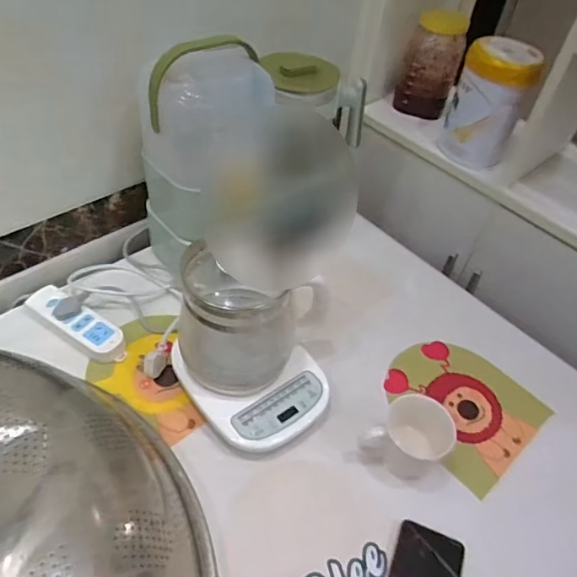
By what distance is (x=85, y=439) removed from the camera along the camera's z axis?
1.736 ft

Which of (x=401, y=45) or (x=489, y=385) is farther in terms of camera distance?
(x=401, y=45)

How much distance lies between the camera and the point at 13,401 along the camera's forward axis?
517 mm

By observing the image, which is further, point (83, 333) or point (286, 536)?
point (83, 333)

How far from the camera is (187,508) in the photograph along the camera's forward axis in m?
0.586

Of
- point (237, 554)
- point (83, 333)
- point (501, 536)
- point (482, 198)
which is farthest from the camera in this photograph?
point (482, 198)

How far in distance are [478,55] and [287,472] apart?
0.748 metres

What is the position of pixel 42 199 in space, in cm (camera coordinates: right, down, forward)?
(-38.8, -14.0, 79.2)

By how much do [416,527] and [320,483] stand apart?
4.77 inches

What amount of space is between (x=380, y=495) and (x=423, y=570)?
9.4 cm

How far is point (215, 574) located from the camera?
0.553 m

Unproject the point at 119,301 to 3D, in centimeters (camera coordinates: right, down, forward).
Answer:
(-26.6, 2.1, 79.1)

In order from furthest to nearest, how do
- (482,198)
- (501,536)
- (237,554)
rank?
(482,198)
(501,536)
(237,554)

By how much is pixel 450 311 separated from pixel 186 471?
561mm

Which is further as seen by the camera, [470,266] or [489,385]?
[470,266]

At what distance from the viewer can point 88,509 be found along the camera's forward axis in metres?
0.494

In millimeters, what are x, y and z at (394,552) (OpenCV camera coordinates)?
(122, 304, 580)

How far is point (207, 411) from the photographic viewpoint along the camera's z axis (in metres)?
0.654

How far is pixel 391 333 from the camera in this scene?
3.373 ft

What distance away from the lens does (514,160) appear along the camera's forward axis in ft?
2.950

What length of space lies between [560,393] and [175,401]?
581 mm

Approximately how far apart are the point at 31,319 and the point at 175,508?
0.391 meters

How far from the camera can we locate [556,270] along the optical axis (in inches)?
35.40
